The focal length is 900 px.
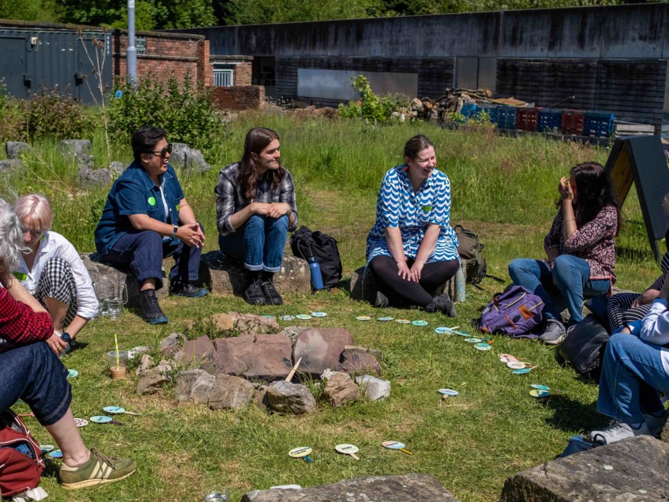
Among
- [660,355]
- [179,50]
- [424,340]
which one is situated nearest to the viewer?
[660,355]

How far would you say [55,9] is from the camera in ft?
167

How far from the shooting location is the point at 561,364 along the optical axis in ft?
19.7

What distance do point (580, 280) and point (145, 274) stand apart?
320cm

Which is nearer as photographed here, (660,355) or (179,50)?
(660,355)

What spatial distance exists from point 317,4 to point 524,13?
2288 centimetres

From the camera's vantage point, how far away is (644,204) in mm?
8284

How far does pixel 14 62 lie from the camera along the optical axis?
2584 centimetres

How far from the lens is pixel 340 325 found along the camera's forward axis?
22.4ft

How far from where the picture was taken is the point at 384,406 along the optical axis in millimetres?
5142

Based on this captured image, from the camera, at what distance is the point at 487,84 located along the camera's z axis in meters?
27.8

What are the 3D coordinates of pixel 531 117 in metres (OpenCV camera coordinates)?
(5.09, -3.43, 23.72)

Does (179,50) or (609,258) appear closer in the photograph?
(609,258)

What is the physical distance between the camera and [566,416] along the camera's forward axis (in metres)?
5.11

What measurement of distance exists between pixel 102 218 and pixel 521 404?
145 inches

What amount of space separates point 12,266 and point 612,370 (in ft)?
9.50

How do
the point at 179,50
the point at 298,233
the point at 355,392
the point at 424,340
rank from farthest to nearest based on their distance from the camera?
1. the point at 179,50
2. the point at 298,233
3. the point at 424,340
4. the point at 355,392

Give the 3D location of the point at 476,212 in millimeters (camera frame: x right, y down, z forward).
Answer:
(1824, -498, 11738)

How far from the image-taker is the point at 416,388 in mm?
5460

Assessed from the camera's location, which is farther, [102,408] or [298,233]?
[298,233]

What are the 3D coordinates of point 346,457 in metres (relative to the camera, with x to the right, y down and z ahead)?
(0.06, 1.02, 4.45)

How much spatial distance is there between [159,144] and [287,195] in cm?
120

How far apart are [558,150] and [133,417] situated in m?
10.1
